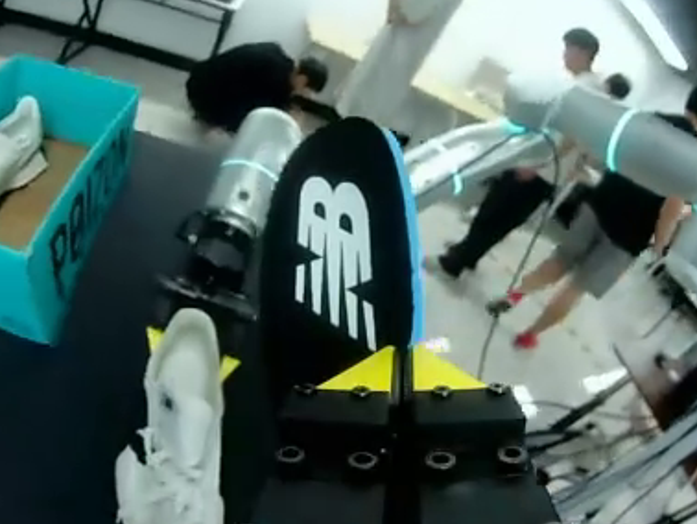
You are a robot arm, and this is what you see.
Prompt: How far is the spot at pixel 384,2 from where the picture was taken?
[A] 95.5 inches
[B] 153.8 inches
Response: A

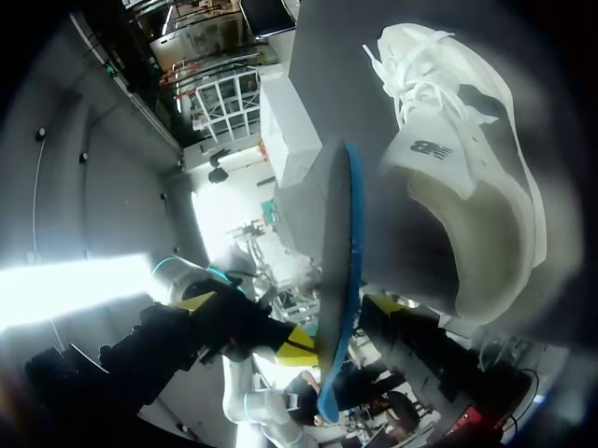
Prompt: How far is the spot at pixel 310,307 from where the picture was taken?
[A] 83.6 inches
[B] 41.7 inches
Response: A

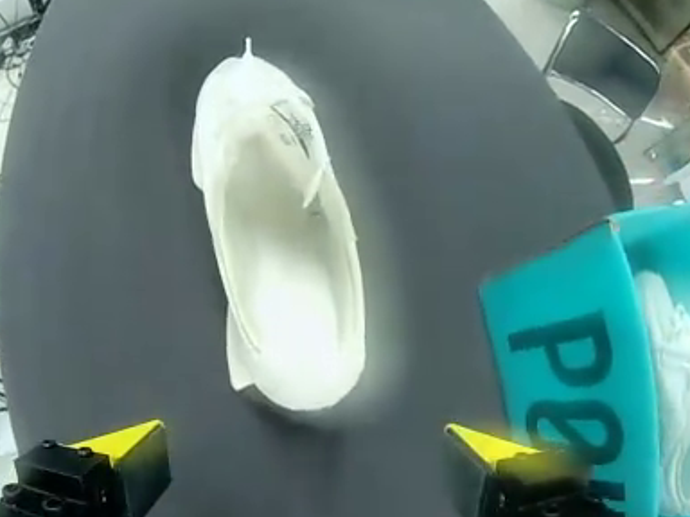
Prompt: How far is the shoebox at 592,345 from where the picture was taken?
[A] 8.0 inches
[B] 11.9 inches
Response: A

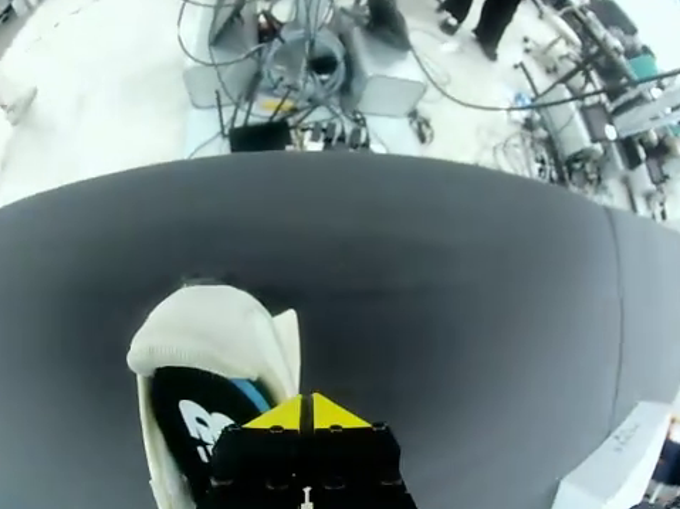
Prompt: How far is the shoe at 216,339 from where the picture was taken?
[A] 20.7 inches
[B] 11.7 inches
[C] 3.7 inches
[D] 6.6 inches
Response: C

